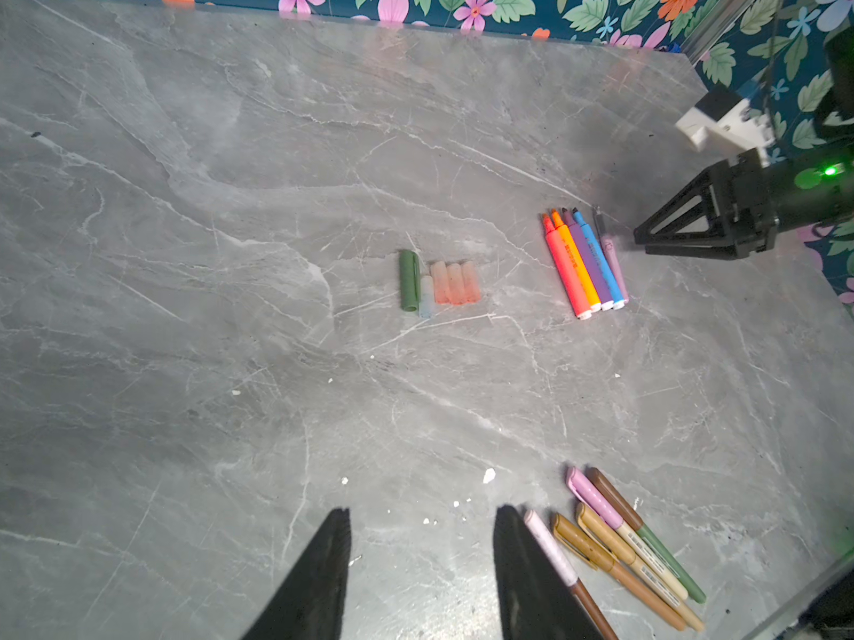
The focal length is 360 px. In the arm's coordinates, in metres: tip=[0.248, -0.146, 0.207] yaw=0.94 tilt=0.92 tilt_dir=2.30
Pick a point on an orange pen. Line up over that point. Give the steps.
Orange pen: at (558, 221)
Spot straight below the gripper: (353, 512)
Gap right in the image ~ 0.212 m
Gap up in the image ~ 0.280 m
Image right, in the arm's axes = (cos(yaw), sin(yaw)) = (cos(0.94), sin(0.94)) = (0.590, 0.808)
Image up, in the arm's axes = (-sin(yaw), cos(yaw)) = (-0.808, 0.590)
Move = gap right * image right + gap up * image up = 0.212 * (0.590, 0.808) + 0.280 * (-0.808, 0.590) = (-0.101, 0.336) m
New position = tip + move = (0.248, -0.146) + (-0.101, 0.336) = (0.147, 0.190) m
Distance to move = sqrt((-0.101)**2 + 0.336**2) = 0.351 m
Lined up already (within 0.02 m)? 0.351 >= 0.02, so no
